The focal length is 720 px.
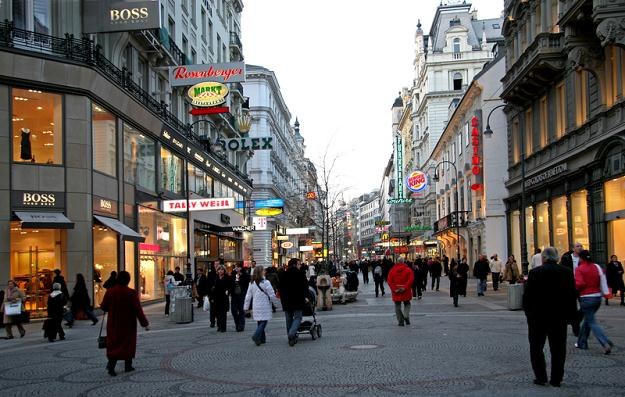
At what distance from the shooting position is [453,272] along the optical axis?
77.8 feet

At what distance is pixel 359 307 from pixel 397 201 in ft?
179

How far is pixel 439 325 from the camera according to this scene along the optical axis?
17625 mm

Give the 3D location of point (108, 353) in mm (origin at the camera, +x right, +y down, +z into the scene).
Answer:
(-3124, 2374, 11062)

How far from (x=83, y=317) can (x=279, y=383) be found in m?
15.2

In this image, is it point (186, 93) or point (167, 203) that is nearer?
point (167, 203)

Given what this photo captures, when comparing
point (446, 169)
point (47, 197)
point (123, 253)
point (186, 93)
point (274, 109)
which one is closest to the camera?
point (47, 197)

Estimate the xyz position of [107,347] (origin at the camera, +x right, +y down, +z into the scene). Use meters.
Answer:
(-3.16, 2.30, 11.13)

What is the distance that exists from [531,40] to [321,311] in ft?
59.8

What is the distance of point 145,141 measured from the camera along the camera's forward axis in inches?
1227

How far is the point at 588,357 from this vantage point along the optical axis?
1134cm

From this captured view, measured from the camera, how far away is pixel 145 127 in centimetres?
3052

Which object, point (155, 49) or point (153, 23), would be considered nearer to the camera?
point (153, 23)

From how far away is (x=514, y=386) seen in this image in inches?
358

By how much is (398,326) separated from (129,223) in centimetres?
1435

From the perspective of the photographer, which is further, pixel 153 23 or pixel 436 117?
pixel 436 117

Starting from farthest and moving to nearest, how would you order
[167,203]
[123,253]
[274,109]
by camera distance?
1. [274,109]
2. [167,203]
3. [123,253]

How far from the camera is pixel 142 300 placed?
30.1 metres

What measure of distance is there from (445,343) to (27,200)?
573 inches

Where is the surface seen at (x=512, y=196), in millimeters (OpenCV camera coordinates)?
(11128, -111, 40188)

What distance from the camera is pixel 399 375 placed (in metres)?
10.2

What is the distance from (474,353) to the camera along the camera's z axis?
40.3ft

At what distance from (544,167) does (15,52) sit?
22756 millimetres
